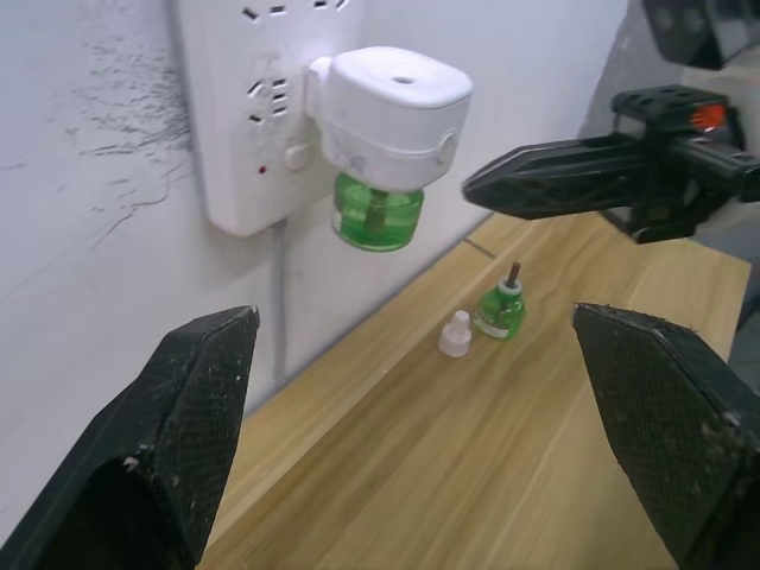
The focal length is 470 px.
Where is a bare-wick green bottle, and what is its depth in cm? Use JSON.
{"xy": [499, 309], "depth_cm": 43.1}
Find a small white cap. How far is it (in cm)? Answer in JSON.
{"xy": [455, 334], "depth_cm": 41.2}
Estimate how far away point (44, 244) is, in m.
0.177
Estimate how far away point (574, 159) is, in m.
0.200
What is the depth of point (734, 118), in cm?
20.1
